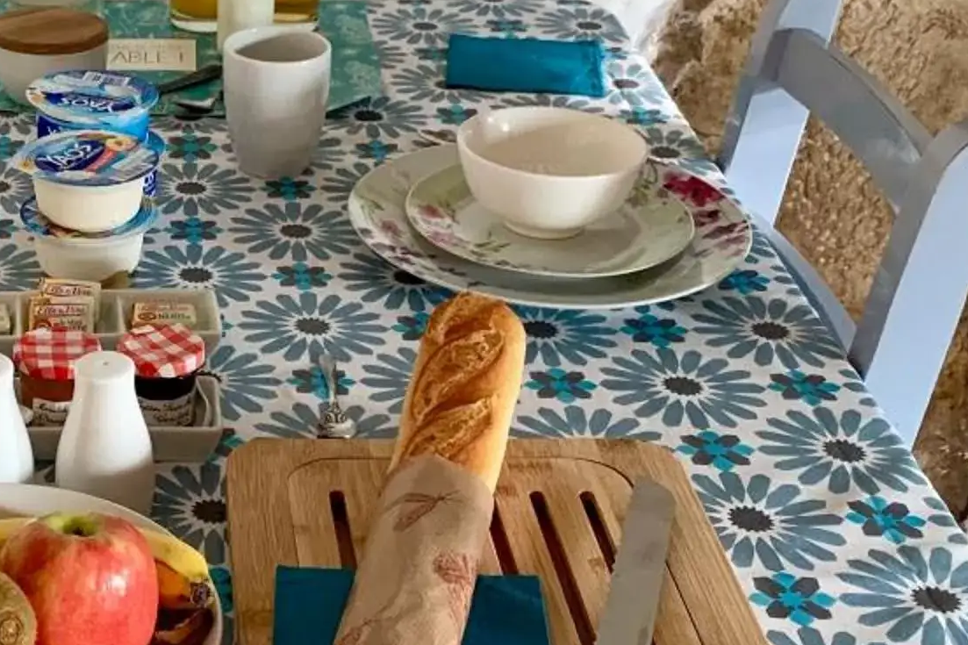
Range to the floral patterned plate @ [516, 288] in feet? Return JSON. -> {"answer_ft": 5.4}
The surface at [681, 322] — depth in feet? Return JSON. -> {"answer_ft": 5.4}
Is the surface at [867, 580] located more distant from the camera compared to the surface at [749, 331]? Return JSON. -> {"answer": false}
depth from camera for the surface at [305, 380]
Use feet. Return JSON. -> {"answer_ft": 5.1}
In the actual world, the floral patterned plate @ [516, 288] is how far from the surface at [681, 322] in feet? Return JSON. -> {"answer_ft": 0.4}
